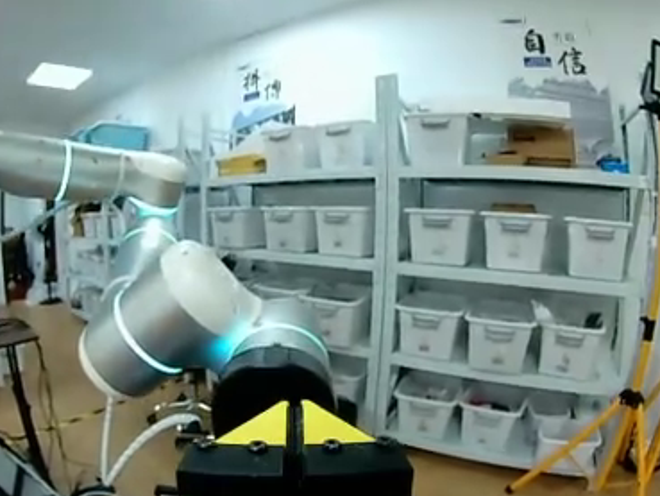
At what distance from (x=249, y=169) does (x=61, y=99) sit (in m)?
3.418

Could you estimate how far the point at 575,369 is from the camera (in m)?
1.251

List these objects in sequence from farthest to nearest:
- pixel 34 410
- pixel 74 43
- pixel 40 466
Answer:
pixel 74 43 > pixel 34 410 > pixel 40 466

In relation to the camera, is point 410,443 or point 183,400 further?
point 183,400

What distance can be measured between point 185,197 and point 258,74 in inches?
42.80

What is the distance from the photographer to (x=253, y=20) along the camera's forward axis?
2434 mm

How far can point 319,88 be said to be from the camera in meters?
2.345

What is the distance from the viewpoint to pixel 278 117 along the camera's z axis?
2516 millimetres

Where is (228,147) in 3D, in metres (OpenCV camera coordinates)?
(-0.750, -0.756, 2.685)

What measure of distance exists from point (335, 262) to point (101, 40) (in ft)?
8.895

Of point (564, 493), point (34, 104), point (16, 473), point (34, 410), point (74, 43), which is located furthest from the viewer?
point (34, 104)

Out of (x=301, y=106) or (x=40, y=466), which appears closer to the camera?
(x=40, y=466)

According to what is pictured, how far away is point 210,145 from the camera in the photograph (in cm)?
218.1

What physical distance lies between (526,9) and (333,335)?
6.936ft

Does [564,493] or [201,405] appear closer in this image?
[564,493]

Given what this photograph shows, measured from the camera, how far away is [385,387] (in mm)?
1690

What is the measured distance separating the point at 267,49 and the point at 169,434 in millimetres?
2663

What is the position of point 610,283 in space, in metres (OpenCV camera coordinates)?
(1.095, 0.119, 1.162)

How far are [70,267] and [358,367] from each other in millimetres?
3529

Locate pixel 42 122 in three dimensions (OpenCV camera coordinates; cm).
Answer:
(-422.0, -196.1, 419.8)

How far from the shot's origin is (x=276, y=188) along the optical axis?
7.983 feet

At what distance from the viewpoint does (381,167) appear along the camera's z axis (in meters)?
1.626

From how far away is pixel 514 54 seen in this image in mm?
1717
